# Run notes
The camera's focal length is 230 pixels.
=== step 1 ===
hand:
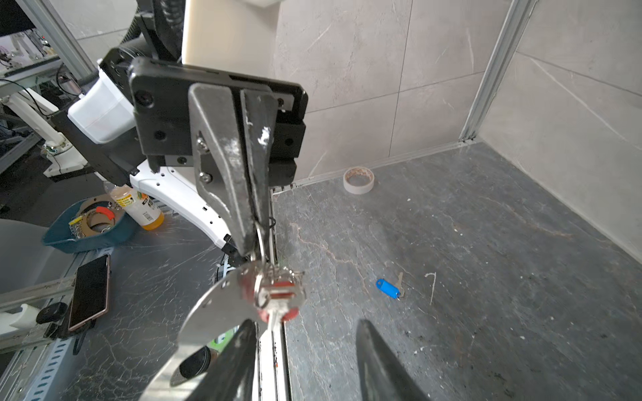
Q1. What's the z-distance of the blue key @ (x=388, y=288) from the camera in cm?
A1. 46.8

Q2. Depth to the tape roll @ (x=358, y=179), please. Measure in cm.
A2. 69.1

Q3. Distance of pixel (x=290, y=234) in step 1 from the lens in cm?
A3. 60.1

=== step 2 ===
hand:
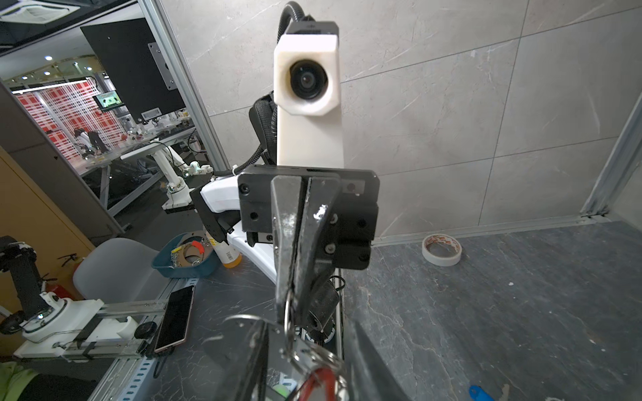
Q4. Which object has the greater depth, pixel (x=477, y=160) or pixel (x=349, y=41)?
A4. pixel (x=477, y=160)

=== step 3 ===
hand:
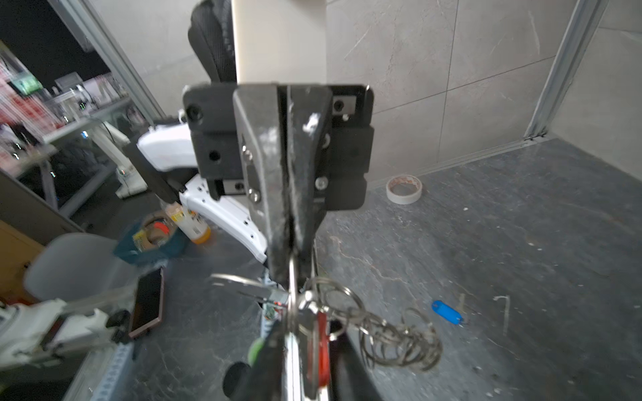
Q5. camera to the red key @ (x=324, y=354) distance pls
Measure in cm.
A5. 7.7

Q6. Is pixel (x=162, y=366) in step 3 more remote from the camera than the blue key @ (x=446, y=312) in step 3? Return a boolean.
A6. true

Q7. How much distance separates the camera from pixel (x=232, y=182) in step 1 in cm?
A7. 9.9

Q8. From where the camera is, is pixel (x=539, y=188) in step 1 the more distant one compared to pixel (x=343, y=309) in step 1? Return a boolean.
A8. true

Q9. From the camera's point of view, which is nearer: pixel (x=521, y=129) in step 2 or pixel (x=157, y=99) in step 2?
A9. pixel (x=521, y=129) in step 2

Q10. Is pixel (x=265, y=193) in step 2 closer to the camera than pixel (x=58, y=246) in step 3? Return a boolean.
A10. true

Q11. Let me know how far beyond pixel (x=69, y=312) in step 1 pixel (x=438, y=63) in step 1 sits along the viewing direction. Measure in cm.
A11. 11.9

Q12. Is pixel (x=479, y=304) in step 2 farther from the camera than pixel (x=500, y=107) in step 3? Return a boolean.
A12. false

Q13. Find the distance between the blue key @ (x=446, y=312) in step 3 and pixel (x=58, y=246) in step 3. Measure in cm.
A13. 124.0

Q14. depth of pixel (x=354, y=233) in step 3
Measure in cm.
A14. 58.3

